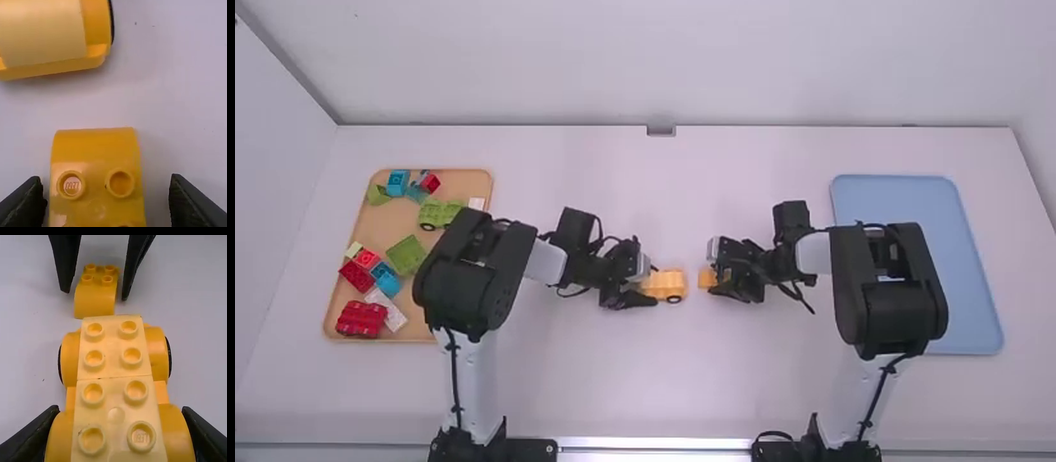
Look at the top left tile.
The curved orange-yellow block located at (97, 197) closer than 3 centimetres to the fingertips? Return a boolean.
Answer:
True
